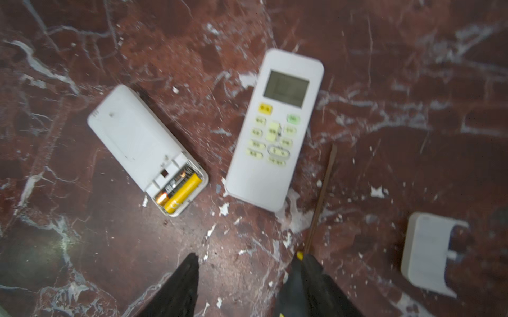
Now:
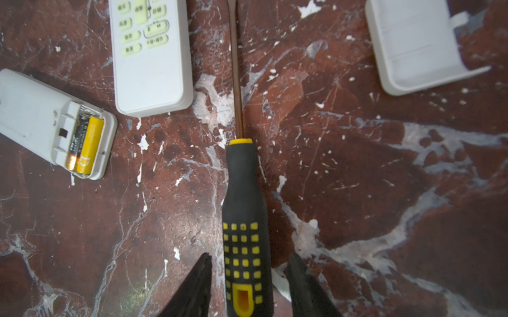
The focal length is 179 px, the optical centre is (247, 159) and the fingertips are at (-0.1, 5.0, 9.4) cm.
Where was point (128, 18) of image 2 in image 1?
[260, 130]
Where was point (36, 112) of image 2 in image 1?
[148, 146]
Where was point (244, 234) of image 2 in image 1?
out of view
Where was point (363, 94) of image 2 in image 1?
[387, 263]
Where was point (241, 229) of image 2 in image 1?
out of view
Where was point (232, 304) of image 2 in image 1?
out of view
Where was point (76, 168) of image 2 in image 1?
[163, 204]
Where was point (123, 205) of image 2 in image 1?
[186, 246]
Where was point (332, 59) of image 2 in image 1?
[378, 232]
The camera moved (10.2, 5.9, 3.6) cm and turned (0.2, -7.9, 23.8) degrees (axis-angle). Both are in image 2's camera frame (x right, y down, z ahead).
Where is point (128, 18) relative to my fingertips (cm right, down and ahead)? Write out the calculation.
Match in image 1: (260, 130)
Lens distortion: small
Corrected for the turn = (260, 130) rotated by (-0.2, 7.9, -23.8) degrees = (271, 122)
Parallax in x = 271 - 128 = 143 px
Pixels from centre = 271 - 247 = 24 px
Depth = (focal length × move right - pixels from centre × move ahead) / parallax = (179 × 10.2 - 24 × 3.6) / 143 = (1825.8 - 86.4) / 143 = 1739.4 / 143 = 12.2 cm
Right of the camera ≈ -8.1 cm
Down from the camera ≈ -9.0 cm
Offset = (right, down, depth) - fingertips = (-8.1, -9.0, 12.2) - (-0.1, 5.0, 9.4) = (-8.0, -14.0, 2.8) cm
Would closing now pinch that exact spot? no
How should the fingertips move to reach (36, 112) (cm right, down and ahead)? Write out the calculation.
Match in image 1: (148, 146)
Lens distortion: small
Corrected for the turn = (148, 146) rotated by (-0.2, 7.9, -23.8) degrees = (181, 181)
Parallax in x = 181 - 36 = 145 px
Pixels from centre = 181 - 247 = -66 px
Depth = (focal length × move right - pixels from centre × move ahead) / parallax = (179 × 10.2 - (-66) × 3.6) / 145 = (1825.8 - (-237.6)) / 145 = 2063.4 / 145 = 14.2 cm
Right of the camera ≈ -16.8 cm
Down from the camera ≈ -3.6 cm
Offset = (right, down, depth) - fingertips = (-16.8, -3.6, 14.2) - (-0.1, 5.0, 9.4) = (-16.7, -8.6, 4.8) cm
Would closing now pinch that exact spot? no
